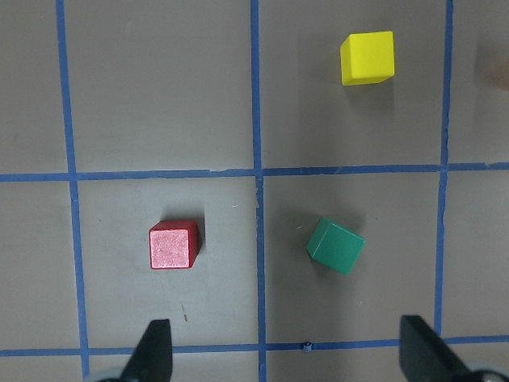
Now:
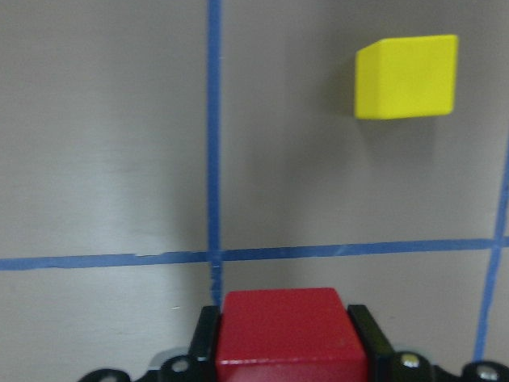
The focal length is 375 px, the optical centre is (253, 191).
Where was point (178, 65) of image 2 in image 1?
[237, 57]
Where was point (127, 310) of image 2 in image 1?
[203, 209]
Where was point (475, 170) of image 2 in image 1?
[423, 117]
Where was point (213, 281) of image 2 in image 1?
[258, 189]
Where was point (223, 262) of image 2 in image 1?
[264, 177]
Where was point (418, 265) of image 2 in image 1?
[391, 181]
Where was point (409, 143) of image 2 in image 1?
[378, 101]
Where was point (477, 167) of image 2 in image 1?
[424, 116]
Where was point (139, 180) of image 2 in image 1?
[213, 125]
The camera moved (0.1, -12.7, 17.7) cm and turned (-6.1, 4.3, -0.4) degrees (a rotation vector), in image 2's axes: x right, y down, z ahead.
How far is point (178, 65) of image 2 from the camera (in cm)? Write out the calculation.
In image 1: (237, 57)
Lens distortion: small
With the camera's turn undone = (237, 57) rotated by (6.1, -4.3, 0.4) degrees = (208, 9)
Shift in y = 9 - 65 = -56 px
Pixels from centre = 9 - 191 = -182 px
Depth = (focal length * move down - pixels from centre * move ahead) / shift = (375 * (-12.7) - (-182) * 17.7) / (-56) = (-4762.5 - (-3221.4)) / (-56) = -1541.1 / (-56) = 27.5 cm
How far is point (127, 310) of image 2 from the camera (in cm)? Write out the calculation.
In image 1: (203, 209)
Lens distortion: small
With the camera's turn undone = (203, 209) rotated by (6.1, -4.3, 0.4) degrees = (174, 169)
Shift in y = 169 - 310 = -141 px
Pixels from centre = 169 - 191 = -22 px
Depth = (focal length * move down - pixels from centre * move ahead) / shift = (375 * (-12.7) - (-22) * 17.7) / (-141) = (-4762.5 - (-389.4)) / (-141) = -4373.1 / (-141) = 31.0 cm
